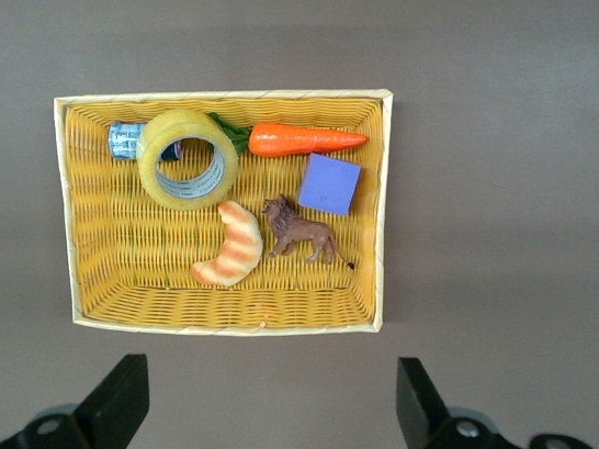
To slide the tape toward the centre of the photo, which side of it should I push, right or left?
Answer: Left.
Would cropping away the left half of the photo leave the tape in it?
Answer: No.
